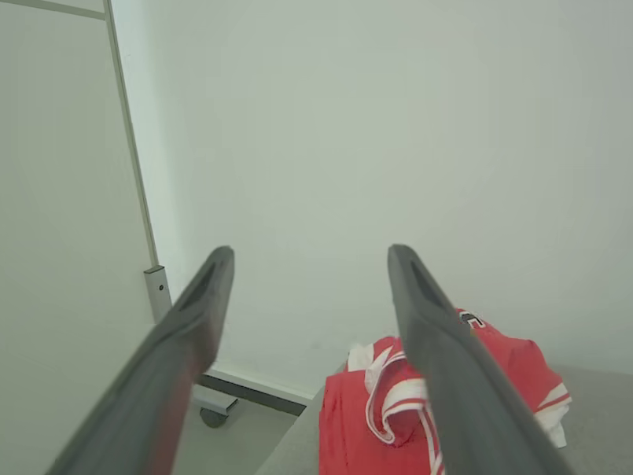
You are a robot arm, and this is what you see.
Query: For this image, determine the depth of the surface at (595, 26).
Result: 51 cm
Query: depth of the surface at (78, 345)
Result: 77 cm
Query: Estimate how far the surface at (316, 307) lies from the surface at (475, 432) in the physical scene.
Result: 77 cm
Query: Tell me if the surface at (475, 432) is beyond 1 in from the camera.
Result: Yes
